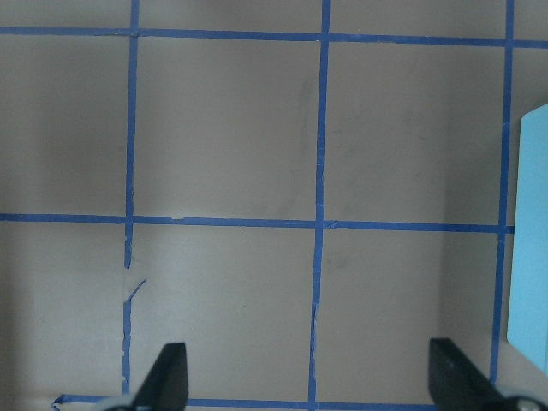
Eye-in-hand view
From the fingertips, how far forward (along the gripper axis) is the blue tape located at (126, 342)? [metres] Something like 0.347m.
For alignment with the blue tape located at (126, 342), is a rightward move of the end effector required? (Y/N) N
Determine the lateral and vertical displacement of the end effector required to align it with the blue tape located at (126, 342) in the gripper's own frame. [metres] Move the gripper 0.210m left and 0.155m down.
